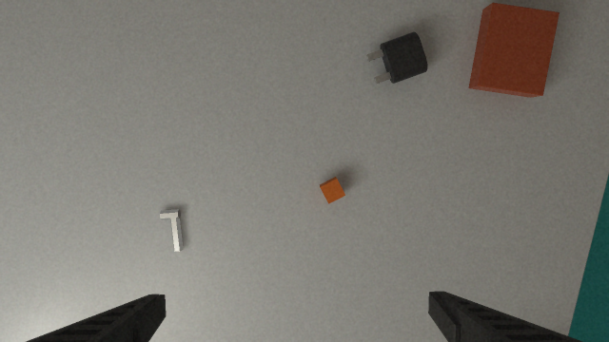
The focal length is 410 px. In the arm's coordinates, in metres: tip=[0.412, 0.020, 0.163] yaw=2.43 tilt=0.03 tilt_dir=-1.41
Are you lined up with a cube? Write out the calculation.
Cube: pixel (332, 190)
Going straight down, the gripper lands at: (303, 200)
Offset right in the image ≈ 0.026 m
Offset up in the image ≈ 0.012 m
Image right, in the arm's axes = (cos(yaw), sin(yaw)) = (cos(2.43), sin(2.43)) = (-0.757, 0.653)
Image up, in the arm's axes = (-sin(yaw), cos(yaw)) = (-0.653, -0.757)
Move = offset right * image right + offset up * image up = 0.026 * (-0.757, 0.653) + 0.012 * (-0.653, -0.757) = (-0.028, 0.008) m
Target = tip + move = (0.412, 0.020) + (-0.028, 0.008) = (0.384, 0.028) m
Distance to move = sqrt((-0.028)^2 + 0.008^2) = 0.029 m
Lined up (within 0.02 m)? 0.029 >= 0.02, so no
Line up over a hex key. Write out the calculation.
Hex key: pixel (175, 227)
Going straight down, the gripper lands at: (303, 200)
Offset right in the image ≈ -0.126 m
Offset up in the image ≈ -0.027 m
Image right, in the arm's axes = (cos(yaw), sin(yaw)) = (cos(2.43), sin(2.43)) = (-0.757, 0.653)
Image up, in the arm's axes = (-sin(yaw), cos(yaw)) = (-0.653, -0.757)
Move = offset right * image right + offset up * image up = -0.126 * (-0.757, 0.653) + (-0.027) * (-0.653, -0.757) = (0.113, -0.062) m
Target = tip + move = (0.412, 0.020) + (0.113, -0.062) = (0.525, -0.042) m
Distance to move = sqrt(0.113^2 + (-0.062)^2) = 0.129 m
Lined up before moving (within 0.02 m)? 0.129 >= 0.02, so no
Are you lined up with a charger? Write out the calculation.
Charger: pixel (400, 58)
Going straight down, the gripper lands at: (303, 200)
Offset right in the image ≈ 0.087 m
Offset up in the image ≈ 0.133 m
Image right, in the arm's axes = (cos(yaw), sin(yaw)) = (cos(2.43), sin(2.43)) = (-0.757, 0.653)
Image up, in the arm's axes = (-sin(yaw), cos(yaw)) = (-0.653, -0.757)
Move = offset right * image right + offset up * image up = 0.087 * (-0.757, 0.653) + 0.133 * (-0.653, -0.757) = (-0.153, -0.044) m
Target = tip + move = (0.412, 0.020) + (-0.153, -0.044) = (0.259, -0.024) m
Distance to move = sqrt((-0.153)^2 + (-0.044)^2) = 0.159 m
Lined up (within 0.02 m)? 0.159 >= 0.02, so no
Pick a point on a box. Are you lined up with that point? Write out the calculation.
Box: pixel (513, 50)
Going straight down, the gripper lands at: (303, 200)
Offset right in the image ≈ 0.188 m
Offset up in the image ≈ 0.141 m
Image right, in the arm's axes = (cos(yaw), sin(yaw)) = (cos(2.43), sin(2.43)) = (-0.757, 0.653)
Image up, in the arm's axes = (-sin(yaw), cos(yaw)) = (-0.653, -0.757)
Move = offset right * image right + offset up * image up = 0.188 * (-0.757, 0.653) + 0.141 * (-0.653, -0.757) = (-0.234, 0.016) m
Target = tip + move = (0.412, 0.020) + (-0.234, 0.016) = (0.178, 0.036) m
Distance to move = sqrt((-0.234)^2 + 0.016^2) = 0.235 m
Lined up (within 0.02 m)? 0.235 >= 0.02, so no
